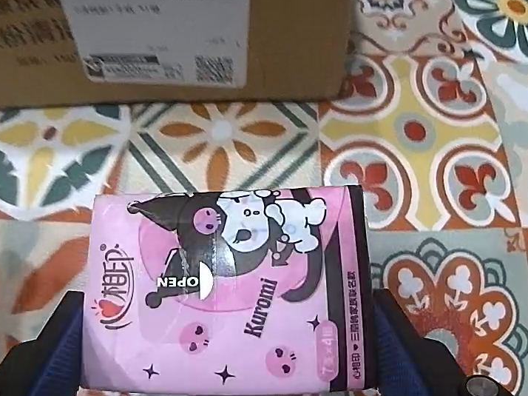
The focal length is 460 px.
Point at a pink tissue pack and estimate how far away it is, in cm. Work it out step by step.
Position in the image: (209, 294)
Endpoints: (221, 193), (230, 395)
Apparent size = √((230 - 221)² + (395 - 193)²) = 202 px
Real size ≈ 4.8 cm
Distance from the camera = focal length × real size / apparent size = 460 × 4.8 / 202 = 10.9 cm
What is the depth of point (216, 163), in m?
0.201
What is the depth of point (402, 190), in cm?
18.3
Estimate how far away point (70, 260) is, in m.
0.186
